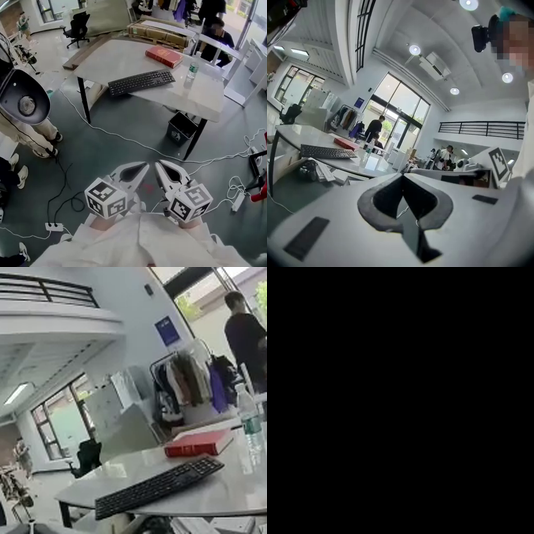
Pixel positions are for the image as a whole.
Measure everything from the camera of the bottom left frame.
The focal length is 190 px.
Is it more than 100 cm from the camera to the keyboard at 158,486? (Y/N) N
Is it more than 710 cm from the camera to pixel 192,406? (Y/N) N
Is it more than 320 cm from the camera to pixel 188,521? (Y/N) N
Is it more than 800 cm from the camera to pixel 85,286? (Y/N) N
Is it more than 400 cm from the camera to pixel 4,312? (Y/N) N
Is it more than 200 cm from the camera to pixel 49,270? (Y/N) Y
